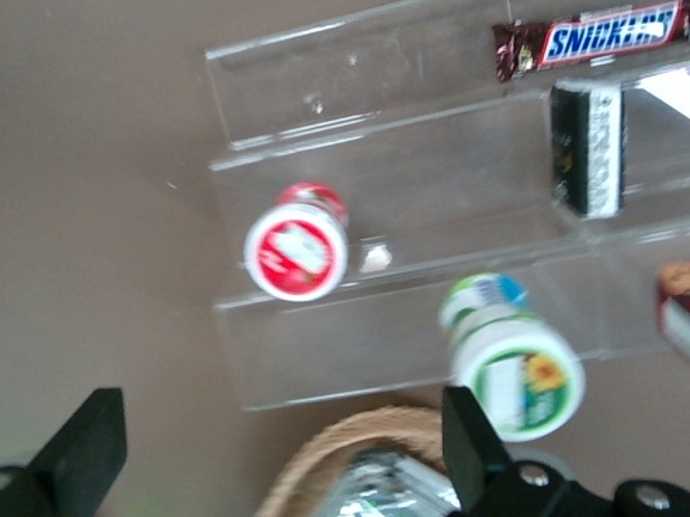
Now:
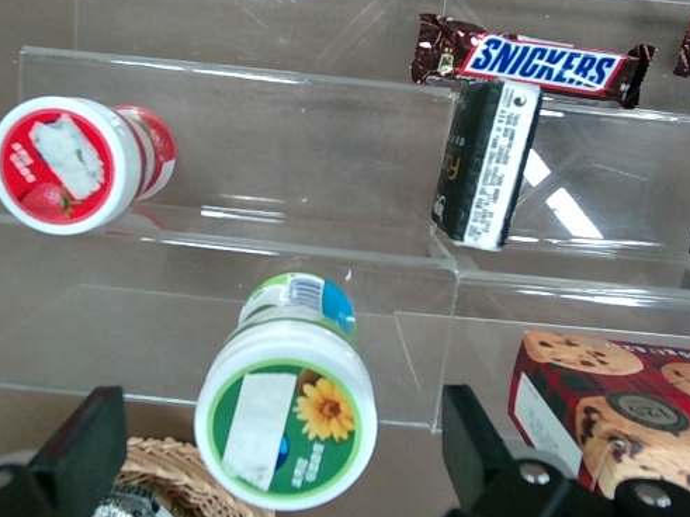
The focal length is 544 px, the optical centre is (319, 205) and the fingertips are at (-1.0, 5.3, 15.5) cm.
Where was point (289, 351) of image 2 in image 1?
[508, 345]
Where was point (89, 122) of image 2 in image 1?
[307, 222]
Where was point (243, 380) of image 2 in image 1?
[485, 369]
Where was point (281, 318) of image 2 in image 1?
[490, 321]
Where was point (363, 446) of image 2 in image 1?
[573, 388]
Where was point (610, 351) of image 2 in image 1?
out of view
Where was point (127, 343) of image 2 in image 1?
[367, 354]
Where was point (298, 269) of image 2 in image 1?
[473, 272]
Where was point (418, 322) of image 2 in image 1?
[572, 281]
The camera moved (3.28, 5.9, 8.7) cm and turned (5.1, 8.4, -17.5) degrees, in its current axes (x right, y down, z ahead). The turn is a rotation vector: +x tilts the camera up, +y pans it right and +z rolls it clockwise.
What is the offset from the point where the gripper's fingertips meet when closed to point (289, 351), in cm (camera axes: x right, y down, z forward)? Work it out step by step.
Same point in image 1: (508, 345)
Lens distortion: small
With the camera's turn undone = (508, 345) rotated by (-5.1, -8.4, 17.5) degrees = (371, 431)
Shift in x = 371 - 289 = 82 px
Pixels from centre = 371 - 319 = 52 px
Depth = (focal length * move right - pixels from centre * move ahead) / shift = (544 * 3.28 - 52 * 8.7) / 82 = (1784.32 - 452.4) / 82 = 1331.92 / 82 = 16.2 cm
Right of the camera = (x - centre x) * depth / focal length = (289 - 319) * 16.2 / 544 = -0.9 cm
Down from the camera = (y - centre y) * depth / focal length = (351 - 205) * 16.2 / 544 = 4.3 cm
From the fingertips = (right, down, depth) - fingertips = (-0.9, 4.3, 16.2) - (-1.0, 5.3, 15.5) = (0.1, -1.0, 0.7) cm
Would closing now pinch that exact spot? maybe
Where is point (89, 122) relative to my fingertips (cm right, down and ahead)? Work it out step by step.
Same point in image 1: (307, 222)
Lens distortion: small
With the camera's turn undone = (307, 222) rotated by (-5.1, -8.4, 17.5) degrees = (215, 254)
Shift in y = 254 - 122 = 132 px
Pixels from centre = 254 - 205 = 49 px
Depth = (focal length * move down - pixels from centre * move ahead) / shift = (544 * 5.9 - 49 * 8.7) / 132 = (3209.6 - 426.3) / 132 = 2783.3 / 132 = 21.1 cm
Right of the camera = (x - centre x) * depth / focal length = (89 - 319) * 21.1 / 544 = -8.9 cm
Down from the camera = (y - centre y) * depth / focal length = (122 - 205) * 21.1 / 544 = -3.2 cm
From the fingertips = (right, down, depth) - fingertips = (-8.9, -3.2, 21.1) - (-1.0, 5.3, 15.5) = (-7.9, -8.5, 5.6) cm
Would closing now pinch that exact spot? no
